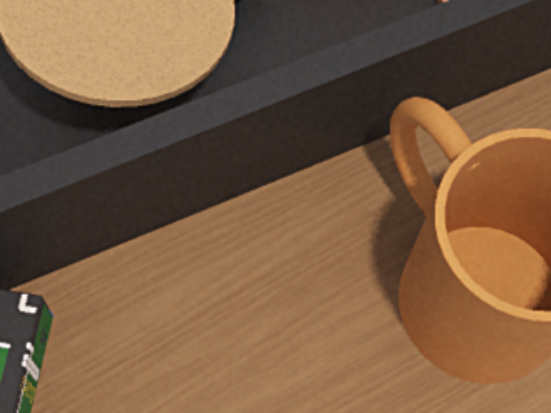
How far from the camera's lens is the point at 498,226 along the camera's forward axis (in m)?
0.45

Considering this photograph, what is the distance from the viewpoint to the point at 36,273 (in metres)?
0.44

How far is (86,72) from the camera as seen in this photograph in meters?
0.41

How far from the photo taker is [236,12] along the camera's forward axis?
1.597 ft
